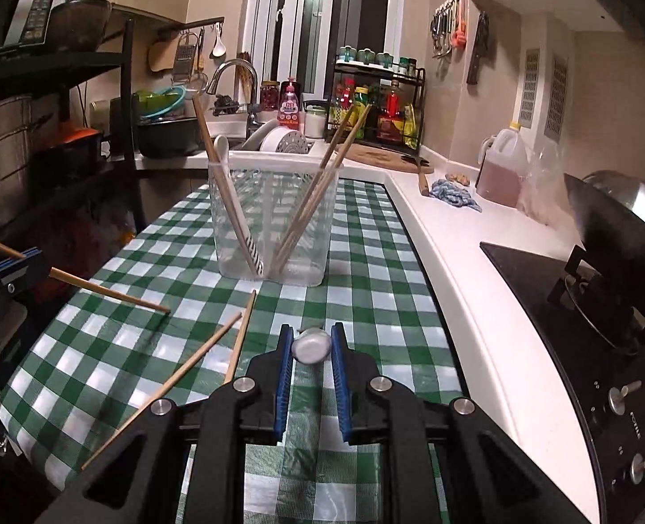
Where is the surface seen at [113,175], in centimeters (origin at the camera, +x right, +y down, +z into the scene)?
(-65.1, -27.5, 63.9)

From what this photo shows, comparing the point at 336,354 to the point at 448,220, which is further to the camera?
the point at 448,220

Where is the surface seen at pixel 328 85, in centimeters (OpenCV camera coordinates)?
(3.6, -86.6, 113.8)

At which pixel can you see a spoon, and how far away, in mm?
(311,347), 110 mm

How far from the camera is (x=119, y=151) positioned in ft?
2.533

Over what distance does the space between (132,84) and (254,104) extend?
695 mm

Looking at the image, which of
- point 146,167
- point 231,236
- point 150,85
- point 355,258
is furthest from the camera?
point 150,85

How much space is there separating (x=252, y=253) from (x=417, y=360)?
0.752 ft

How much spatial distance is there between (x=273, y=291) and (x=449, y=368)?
0.227m

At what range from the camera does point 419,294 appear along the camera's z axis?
0.358 m

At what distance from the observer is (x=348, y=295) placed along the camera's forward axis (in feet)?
1.125

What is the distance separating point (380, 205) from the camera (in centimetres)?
63.4

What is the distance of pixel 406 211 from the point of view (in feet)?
1.638

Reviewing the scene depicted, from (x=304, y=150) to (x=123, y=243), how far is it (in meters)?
0.755

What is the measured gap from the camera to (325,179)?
0.915 feet

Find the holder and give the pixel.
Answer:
(273, 224)

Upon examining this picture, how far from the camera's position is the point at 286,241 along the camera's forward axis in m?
0.323

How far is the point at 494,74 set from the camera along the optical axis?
0.598 m

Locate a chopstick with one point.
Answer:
(106,291)

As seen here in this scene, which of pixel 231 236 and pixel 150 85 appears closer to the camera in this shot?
pixel 231 236
